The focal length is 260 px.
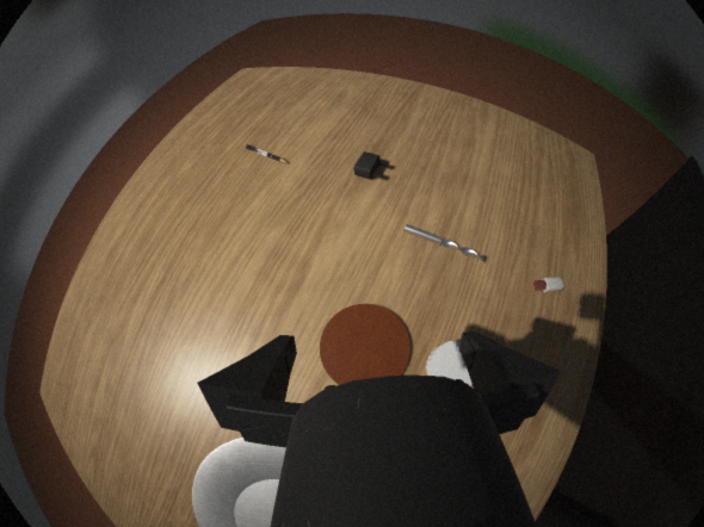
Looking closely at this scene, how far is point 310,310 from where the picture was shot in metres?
0.285

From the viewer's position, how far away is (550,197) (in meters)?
0.312

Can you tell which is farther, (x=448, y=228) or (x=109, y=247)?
(x=109, y=247)

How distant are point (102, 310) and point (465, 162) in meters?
0.668

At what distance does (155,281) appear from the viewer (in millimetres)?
322

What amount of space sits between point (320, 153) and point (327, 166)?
0.110 feet

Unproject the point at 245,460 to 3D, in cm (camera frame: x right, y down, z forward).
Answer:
(-11.8, 21.4, 21.1)

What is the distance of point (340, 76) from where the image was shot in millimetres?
480

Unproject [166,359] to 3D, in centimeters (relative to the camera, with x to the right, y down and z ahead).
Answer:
(-25.1, 12.8, 27.4)

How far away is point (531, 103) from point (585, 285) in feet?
7.928

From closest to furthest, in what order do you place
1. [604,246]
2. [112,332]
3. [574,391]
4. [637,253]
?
[574,391]
[604,246]
[112,332]
[637,253]

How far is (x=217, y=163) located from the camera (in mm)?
402

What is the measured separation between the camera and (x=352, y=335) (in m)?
0.265

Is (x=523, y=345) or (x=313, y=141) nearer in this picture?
(x=523, y=345)

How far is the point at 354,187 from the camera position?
1.130ft

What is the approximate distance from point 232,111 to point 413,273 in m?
0.520

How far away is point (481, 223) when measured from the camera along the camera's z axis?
0.306 metres

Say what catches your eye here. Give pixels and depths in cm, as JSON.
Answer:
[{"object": "plug", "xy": [549, 284], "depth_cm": 25.3}, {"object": "coaster", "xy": [364, 343], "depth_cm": 26.1}, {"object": "cap", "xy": [448, 363], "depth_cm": 22.9}, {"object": "charger", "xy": [369, 166], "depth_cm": 33.2}, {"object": "pencil", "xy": [265, 154], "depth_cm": 38.4}]
